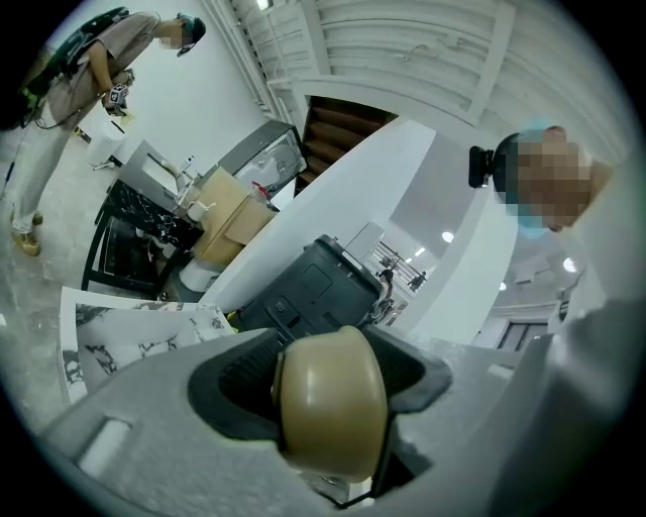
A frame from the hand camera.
<question>Give me the depth of the surface at (435, 182). A rough figure will do.</question>
<answer>Around 270 cm.</answer>
<question>How far away does the surface at (450, 201) sit from the point where this was shot? A rough figure will do.</question>
<answer>Its depth is about 273 cm.</answer>
<question>Tell me which of the surface at (383, 152) and the surface at (246, 275) sits nearer to the lens.</question>
<answer>I'd say the surface at (246, 275).</answer>
